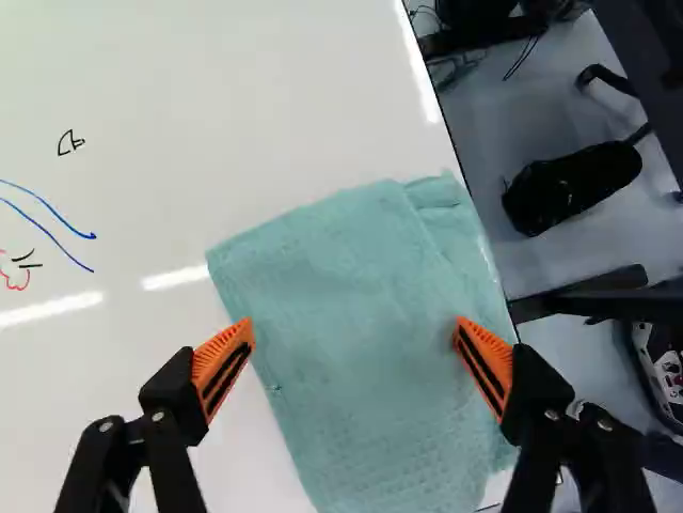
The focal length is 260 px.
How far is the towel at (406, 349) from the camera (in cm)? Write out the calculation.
Actual span ≈ 19.5 cm
Endpoints: (272, 409), (505, 306)
Span in pixels = √((505 - 272)² + (409 - 306)²) = 255 px
Distance from the camera = focal length · actual span / span in pixels = 260 · 19.5 / 255 = 19.9 cm
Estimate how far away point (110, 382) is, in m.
0.206
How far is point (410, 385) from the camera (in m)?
0.181
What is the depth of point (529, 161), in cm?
104.9
